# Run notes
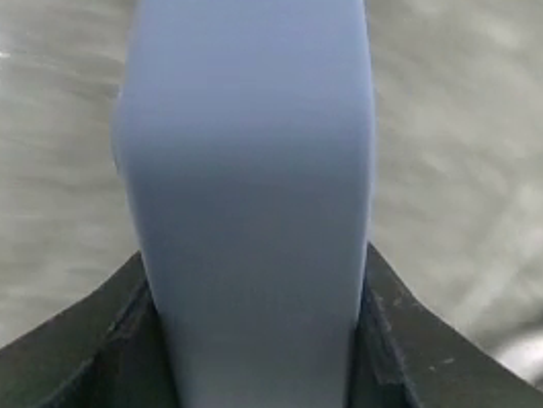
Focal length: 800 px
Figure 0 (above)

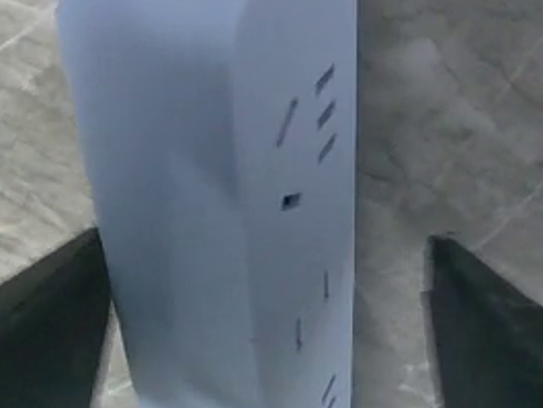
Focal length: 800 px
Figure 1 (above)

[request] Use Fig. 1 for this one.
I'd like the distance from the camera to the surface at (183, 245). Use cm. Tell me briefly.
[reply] It's about 11.4 centimeters away.
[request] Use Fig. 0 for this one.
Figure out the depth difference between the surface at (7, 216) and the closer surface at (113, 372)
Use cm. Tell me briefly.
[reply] Looks like 15.8 centimeters.
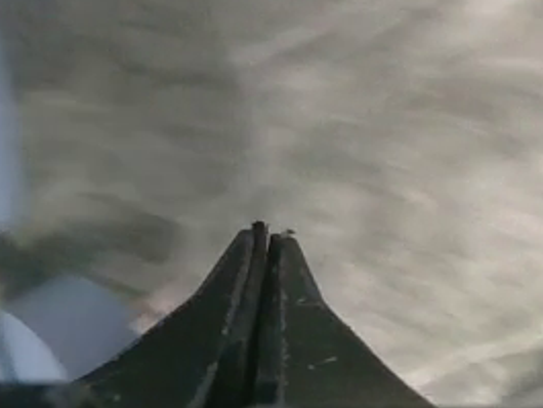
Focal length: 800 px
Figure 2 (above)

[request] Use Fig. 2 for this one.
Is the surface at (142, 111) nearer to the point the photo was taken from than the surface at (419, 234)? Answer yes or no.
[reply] Yes.
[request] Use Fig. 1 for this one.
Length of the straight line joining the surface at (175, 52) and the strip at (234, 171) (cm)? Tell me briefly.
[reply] Roughly 1.7 centimeters.
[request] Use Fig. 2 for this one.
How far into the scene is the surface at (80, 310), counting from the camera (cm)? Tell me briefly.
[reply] I'd estimate 14.5 centimeters.
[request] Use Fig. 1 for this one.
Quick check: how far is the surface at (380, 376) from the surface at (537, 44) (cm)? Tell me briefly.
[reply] Close to 8.9 centimeters.
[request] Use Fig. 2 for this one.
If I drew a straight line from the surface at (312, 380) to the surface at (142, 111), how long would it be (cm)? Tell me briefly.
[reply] Just about 6.9 centimeters.
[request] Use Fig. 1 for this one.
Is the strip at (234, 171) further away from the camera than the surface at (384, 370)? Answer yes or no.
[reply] No.
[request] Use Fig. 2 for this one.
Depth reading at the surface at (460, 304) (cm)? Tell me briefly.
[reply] Its depth is about 20.9 centimeters.
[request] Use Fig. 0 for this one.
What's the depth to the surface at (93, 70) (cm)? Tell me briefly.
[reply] It's 23.5 centimeters away.
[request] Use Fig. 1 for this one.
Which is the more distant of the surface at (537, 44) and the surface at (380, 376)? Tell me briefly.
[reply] I think the surface at (380, 376).
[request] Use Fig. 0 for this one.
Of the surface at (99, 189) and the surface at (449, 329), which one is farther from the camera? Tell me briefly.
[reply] It would be the surface at (99, 189).
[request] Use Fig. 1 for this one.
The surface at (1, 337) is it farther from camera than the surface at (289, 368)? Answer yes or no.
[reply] No.
